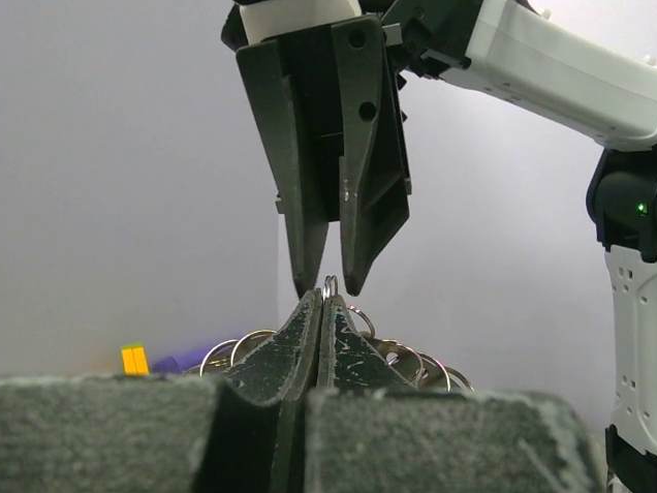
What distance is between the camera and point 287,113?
202 millimetres

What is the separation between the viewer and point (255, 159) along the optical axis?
0.959 meters

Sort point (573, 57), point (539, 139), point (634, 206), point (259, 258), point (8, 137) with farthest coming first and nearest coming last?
point (259, 258) > point (539, 139) > point (8, 137) > point (634, 206) > point (573, 57)

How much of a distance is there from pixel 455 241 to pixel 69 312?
0.636 m

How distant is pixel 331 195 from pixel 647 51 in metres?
0.629

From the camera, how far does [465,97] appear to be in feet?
2.451

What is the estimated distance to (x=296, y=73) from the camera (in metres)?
0.209

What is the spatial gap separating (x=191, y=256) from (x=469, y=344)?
1.780ft

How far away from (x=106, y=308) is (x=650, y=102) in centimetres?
74.9

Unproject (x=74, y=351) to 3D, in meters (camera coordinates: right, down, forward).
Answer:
(-0.389, 0.162, 0.693)

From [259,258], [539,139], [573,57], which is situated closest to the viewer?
[573,57]

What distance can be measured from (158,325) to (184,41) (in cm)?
50.2

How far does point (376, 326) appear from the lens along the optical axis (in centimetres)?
91.2

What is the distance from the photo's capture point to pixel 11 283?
61.5 centimetres

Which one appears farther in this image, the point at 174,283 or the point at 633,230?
the point at 174,283

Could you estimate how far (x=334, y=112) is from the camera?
0.212 metres

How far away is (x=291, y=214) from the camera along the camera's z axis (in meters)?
0.191

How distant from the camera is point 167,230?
0.803m

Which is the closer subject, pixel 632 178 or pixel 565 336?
pixel 632 178

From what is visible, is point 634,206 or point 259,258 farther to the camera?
point 259,258

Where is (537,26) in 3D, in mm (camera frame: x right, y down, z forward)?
(139, -146, 290)

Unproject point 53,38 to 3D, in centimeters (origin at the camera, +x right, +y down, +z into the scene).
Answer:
(-38.0, -28.7, 62.6)

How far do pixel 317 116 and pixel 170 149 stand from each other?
647 millimetres
